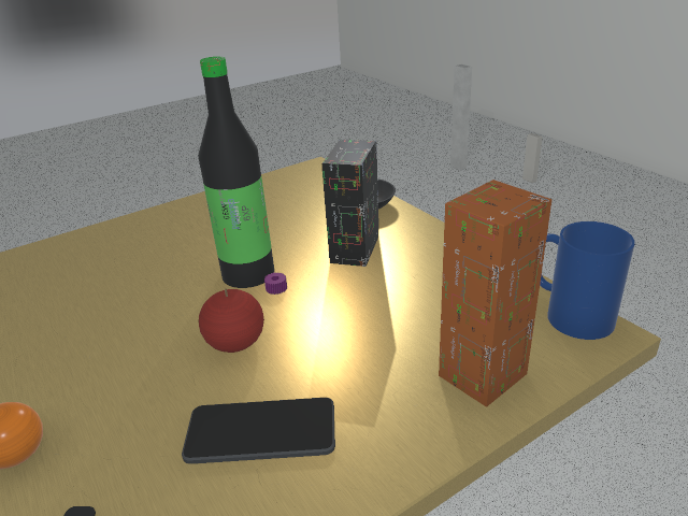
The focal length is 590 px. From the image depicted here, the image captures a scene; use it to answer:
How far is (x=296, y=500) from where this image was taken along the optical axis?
1.717 feet

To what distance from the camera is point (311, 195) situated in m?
1.063

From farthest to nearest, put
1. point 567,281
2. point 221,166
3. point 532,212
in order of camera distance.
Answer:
point 221,166 → point 567,281 → point 532,212

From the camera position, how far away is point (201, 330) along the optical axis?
676 millimetres

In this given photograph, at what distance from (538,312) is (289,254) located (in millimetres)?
367

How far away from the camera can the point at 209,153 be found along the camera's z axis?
723 millimetres

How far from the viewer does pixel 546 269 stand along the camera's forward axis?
2.509m

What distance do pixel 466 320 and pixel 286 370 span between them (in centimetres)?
21.7

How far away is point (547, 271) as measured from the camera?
8.186 ft

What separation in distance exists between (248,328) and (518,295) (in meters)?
0.299

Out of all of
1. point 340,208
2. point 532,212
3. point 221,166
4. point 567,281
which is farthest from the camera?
point 340,208

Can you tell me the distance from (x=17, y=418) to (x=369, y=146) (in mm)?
532

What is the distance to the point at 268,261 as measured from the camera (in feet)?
2.691

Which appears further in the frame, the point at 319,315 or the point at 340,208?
the point at 340,208

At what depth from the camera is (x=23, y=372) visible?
2.269 ft

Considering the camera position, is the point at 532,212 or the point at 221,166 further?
the point at 221,166

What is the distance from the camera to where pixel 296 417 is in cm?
59.6

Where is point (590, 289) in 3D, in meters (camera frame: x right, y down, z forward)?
(0.273, 0.035, 0.650)

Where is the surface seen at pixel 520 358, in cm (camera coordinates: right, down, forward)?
(18.5, 10.5, 61.5)

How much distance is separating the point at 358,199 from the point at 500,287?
309mm

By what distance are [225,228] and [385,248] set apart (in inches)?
9.80

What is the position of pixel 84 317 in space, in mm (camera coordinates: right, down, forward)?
(-344, 79, 779)
